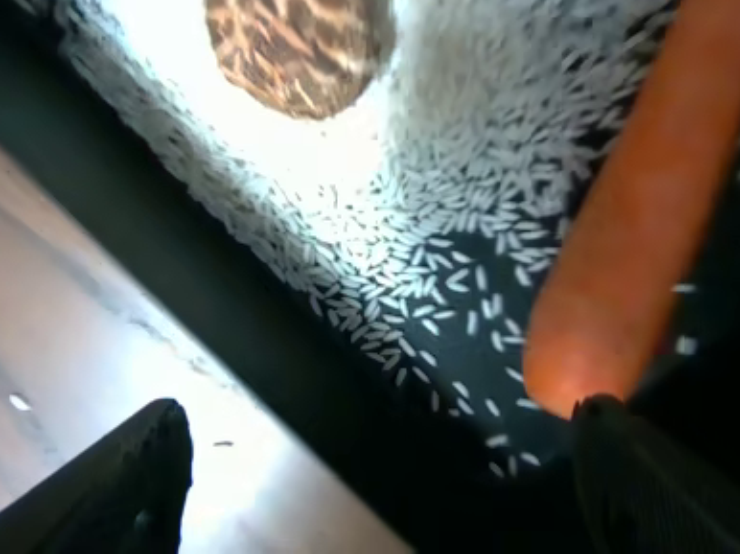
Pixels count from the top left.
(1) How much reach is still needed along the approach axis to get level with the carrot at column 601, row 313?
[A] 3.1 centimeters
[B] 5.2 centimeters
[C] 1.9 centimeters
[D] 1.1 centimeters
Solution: B
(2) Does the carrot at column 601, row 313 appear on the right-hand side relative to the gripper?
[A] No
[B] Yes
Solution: B
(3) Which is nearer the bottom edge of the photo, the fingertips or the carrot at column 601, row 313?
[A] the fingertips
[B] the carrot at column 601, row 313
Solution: A
